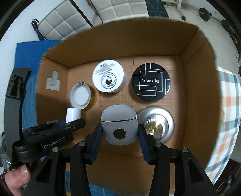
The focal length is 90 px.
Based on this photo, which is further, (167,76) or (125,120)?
(167,76)

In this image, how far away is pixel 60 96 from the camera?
0.223 m

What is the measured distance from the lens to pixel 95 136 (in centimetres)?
8.7

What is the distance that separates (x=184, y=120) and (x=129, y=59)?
0.587ft

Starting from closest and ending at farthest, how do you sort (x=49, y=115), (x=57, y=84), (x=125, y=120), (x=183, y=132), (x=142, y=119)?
(x=125, y=120) < (x=142, y=119) < (x=183, y=132) < (x=49, y=115) < (x=57, y=84)

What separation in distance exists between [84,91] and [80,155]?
15.9 cm

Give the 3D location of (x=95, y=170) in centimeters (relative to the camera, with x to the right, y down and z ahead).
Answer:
(-4.7, 13.0, 13.9)

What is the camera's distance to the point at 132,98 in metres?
0.194

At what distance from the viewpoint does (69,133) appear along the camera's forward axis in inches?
3.85

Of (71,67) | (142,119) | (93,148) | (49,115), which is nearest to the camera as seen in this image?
(93,148)

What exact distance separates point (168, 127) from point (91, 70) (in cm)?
21.1

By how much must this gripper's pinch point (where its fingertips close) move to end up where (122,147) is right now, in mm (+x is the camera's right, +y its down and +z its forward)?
(4, 69, 70)

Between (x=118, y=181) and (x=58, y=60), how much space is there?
29.8 cm

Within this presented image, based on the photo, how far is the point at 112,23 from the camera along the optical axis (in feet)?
0.324

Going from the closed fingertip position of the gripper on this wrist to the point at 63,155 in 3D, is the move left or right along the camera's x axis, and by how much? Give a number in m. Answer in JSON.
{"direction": "left", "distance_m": 0.050}

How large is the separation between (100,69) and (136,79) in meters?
0.072

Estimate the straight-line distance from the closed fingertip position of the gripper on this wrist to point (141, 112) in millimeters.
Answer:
39

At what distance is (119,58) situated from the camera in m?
0.198

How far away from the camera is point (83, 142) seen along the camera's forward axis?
75mm

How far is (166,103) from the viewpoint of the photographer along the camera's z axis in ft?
0.568

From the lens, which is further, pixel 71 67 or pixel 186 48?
pixel 71 67

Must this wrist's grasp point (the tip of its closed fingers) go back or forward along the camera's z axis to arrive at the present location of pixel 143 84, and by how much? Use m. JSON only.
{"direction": "forward", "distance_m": 0.028}

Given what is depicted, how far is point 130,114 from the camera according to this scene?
0.356 feet

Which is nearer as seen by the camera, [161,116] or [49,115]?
[161,116]

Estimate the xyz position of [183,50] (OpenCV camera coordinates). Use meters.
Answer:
(0.130, -0.106, 0.133)

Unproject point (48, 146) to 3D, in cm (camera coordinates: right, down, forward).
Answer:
(-7.0, 4.2, 6.3)

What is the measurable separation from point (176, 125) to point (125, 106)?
131 mm
